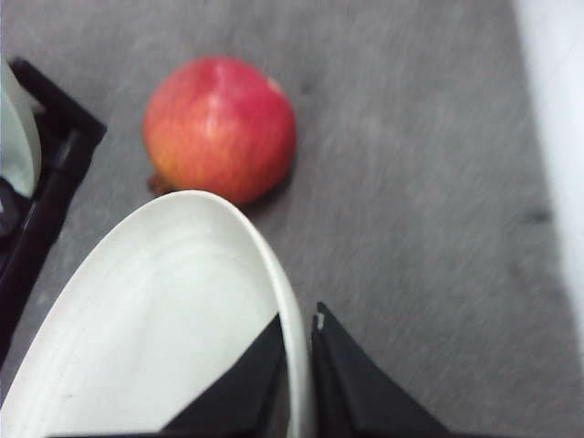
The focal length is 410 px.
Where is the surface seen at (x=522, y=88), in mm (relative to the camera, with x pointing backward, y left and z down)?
(-214, -112, -67)

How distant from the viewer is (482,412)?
156 mm

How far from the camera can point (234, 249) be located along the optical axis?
15.8cm

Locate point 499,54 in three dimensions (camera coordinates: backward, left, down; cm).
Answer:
(-23.0, -10.8, -9.0)

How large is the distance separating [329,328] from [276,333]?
0.56 inches

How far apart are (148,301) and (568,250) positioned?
186 millimetres

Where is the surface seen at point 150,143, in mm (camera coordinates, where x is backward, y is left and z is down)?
(-204, 76, -37)

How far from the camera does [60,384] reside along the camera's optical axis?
21.0cm

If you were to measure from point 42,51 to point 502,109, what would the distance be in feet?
1.633

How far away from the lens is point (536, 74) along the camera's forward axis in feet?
0.704

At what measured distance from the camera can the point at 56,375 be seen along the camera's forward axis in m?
0.213

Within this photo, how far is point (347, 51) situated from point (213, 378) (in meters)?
0.221

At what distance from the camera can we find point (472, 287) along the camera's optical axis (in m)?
0.178

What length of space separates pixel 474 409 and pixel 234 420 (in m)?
0.121

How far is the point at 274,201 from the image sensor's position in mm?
241

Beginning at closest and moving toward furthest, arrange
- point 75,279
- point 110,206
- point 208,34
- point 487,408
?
point 487,408 → point 75,279 → point 110,206 → point 208,34

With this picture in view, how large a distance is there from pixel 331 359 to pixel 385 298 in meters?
0.104

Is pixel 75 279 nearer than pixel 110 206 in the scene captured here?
Yes

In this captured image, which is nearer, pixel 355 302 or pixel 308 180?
pixel 355 302

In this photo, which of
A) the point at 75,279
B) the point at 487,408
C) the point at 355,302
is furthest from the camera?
the point at 75,279

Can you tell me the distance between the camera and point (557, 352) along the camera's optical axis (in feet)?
0.512

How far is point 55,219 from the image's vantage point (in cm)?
30.3
